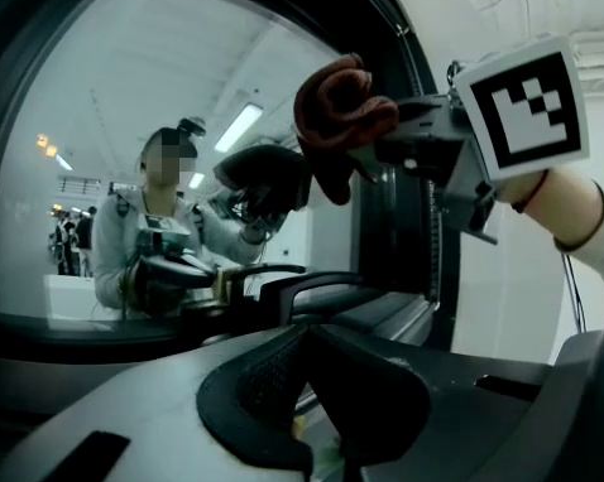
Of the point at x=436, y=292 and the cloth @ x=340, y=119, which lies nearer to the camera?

the cloth @ x=340, y=119

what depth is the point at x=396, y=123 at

approx. 119 mm

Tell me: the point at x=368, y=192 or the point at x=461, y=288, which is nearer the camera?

the point at x=461, y=288

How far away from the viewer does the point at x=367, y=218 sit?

approx. 465 mm

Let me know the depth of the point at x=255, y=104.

approx. 1638 mm

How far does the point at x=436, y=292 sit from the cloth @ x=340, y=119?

approx. 375 mm

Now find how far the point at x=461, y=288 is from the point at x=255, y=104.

approx. 2140 mm

